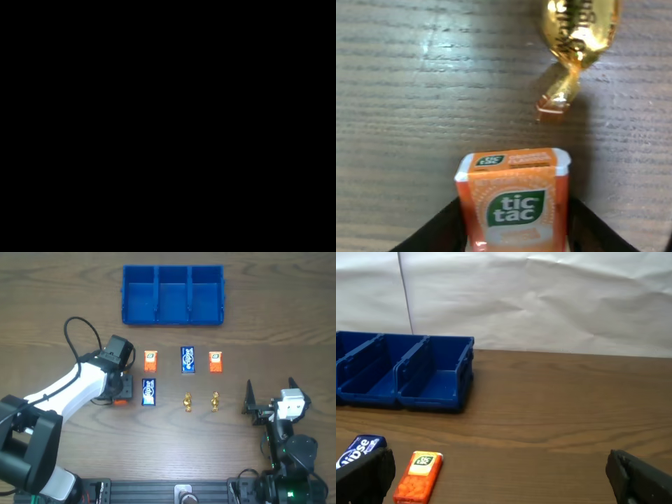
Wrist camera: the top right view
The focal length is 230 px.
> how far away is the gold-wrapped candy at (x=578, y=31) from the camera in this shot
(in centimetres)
It's 6.4 centimetres away.
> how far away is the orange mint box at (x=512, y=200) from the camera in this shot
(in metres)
0.077 metres, roughly.
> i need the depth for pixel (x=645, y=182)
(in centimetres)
I'd estimate 8.7 centimetres.
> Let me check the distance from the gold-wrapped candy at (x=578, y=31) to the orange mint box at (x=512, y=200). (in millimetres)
57 millimetres
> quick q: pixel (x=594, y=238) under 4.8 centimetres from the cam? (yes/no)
No
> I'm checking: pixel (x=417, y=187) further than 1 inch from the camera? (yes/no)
Yes
